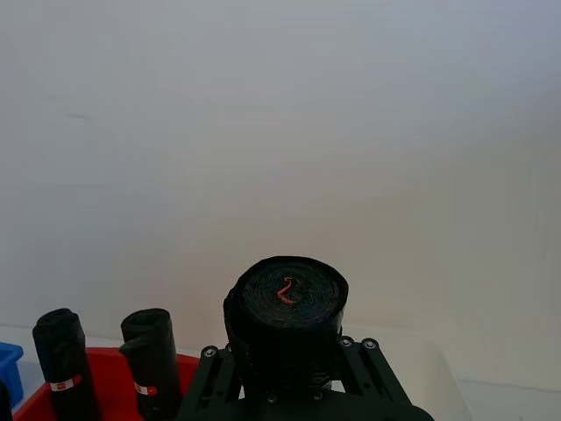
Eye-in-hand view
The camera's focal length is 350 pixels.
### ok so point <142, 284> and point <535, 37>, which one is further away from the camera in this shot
point <142, 284>

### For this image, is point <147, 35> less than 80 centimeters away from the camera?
yes

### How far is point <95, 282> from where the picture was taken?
roughly 51.8 centimeters

